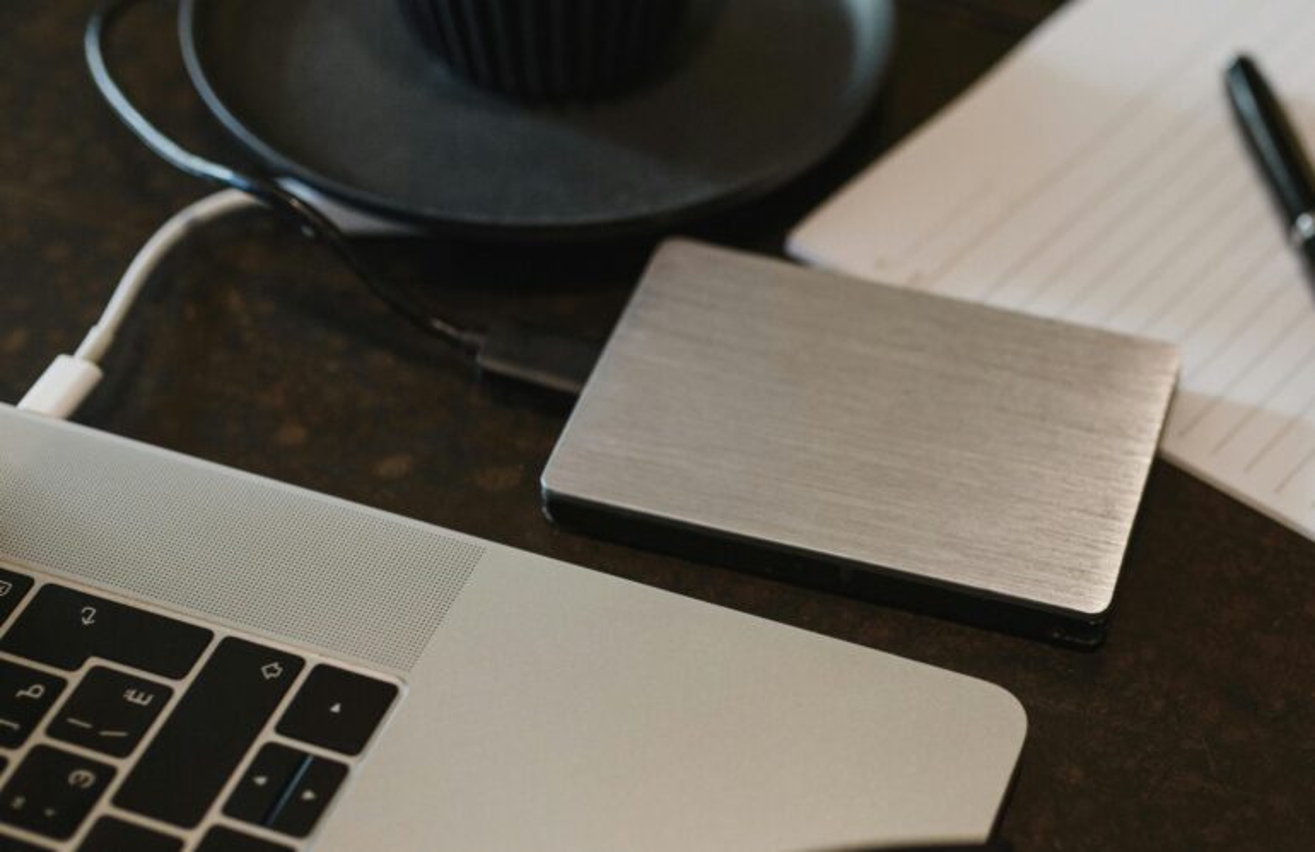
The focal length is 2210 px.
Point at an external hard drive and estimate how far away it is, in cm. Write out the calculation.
Location: (866, 441)
Opposite edges: (584, 395), (1143, 487)
Apparent size = √((1143 - 584)² + (487 - 395)²) = 567 px
Real size ≈ 10.6 cm
Depth = focal length · real size / apparent size = 2210 · 10.6 / 567 = 41.3 cm
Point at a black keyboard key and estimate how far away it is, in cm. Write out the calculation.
Location: (209, 733)
Opposite edges: (146, 815), (272, 649)
Apparent size = √((272 - 146)² + (815 - 649)²) = 208 px
Real size ≈ 3.5 cm
Depth = focal length · real size / apparent size = 2210 · 3.5 / 208 = 37.2 cm
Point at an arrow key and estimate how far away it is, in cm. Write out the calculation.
Location: (265, 782)
Opposite edges: (236, 818), (292, 748)
Apparent size = √((292 - 236)² + (818 - 748)²) = 90 px
Real size ≈ 1.5 cm
Depth = focal length · real size / apparent size = 2210 · 1.5 / 90 = 36.8 cm
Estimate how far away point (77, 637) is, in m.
0.387
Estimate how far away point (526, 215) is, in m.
0.452
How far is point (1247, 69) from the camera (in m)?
0.498
